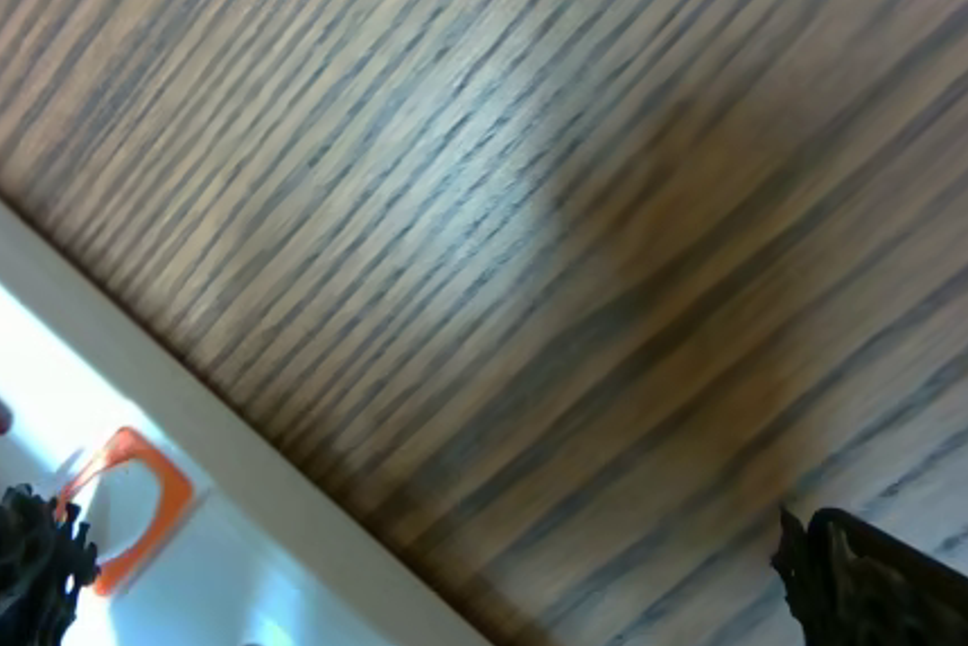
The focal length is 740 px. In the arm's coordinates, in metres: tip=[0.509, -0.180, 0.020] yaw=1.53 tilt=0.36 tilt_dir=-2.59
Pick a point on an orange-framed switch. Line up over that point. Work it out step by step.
Orange-framed switch: at (116, 507)
Where the gripper would land: (477, 470)
Offset right in the picture: about -0.051 m
Offset up in the picture: about -0.002 m
Picture right, in the arm's axes = (cos(yaw), sin(yaw)) = (cos(1.53), sin(1.53)) = (0.041, 0.999)
Picture up, in the arm's axes = (-sin(yaw), cos(yaw)) = (-0.999, 0.041)
Move = offset right * picture right + offset up * picture up = -0.051 * (0.041, 0.999) + (-0.002) * (-0.999, 0.041) = (0.000, -0.051) m
Goal = tip + move = (0.509, -0.180) + (0.000, -0.051) = (0.509, -0.231) m
Distance to move = sqrt(0.000^2 + (-0.051)^2) = 0.051 m
Lined up before moving (within 0.02 m)? 0.051 >= 0.02, so no
